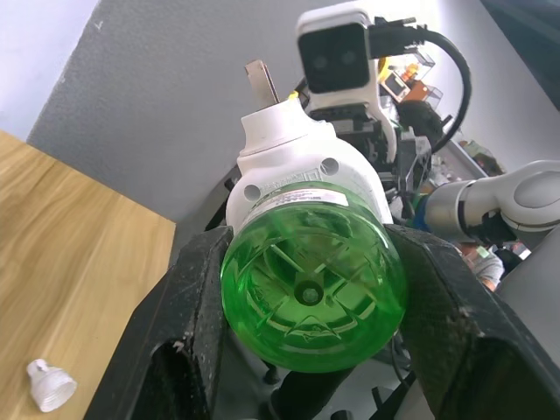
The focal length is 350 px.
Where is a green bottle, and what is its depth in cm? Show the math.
Pixel: (311, 290)
Edge pixels: (229, 323), (388, 238)
Size in the image = sqrt((388 - 229)^2 + (323 - 238)^2) = 180 px
Real size ≈ 4.3 cm
Distance = focal length * real size / size in the image = 350 * 4.3 / 180 = 8.4 cm
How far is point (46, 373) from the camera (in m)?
0.282
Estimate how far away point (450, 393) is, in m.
0.064
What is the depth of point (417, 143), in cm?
23.7
